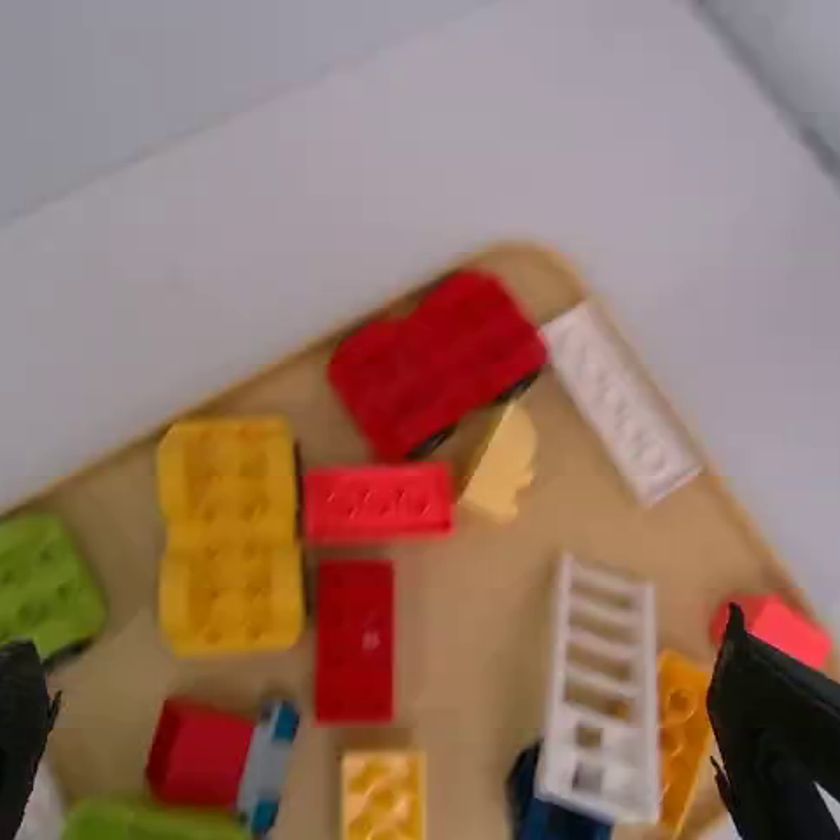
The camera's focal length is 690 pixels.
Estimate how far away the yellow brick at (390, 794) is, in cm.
26.5
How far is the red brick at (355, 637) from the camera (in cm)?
27.1
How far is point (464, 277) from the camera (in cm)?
31.3
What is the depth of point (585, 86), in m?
0.386
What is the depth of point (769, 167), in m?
0.383
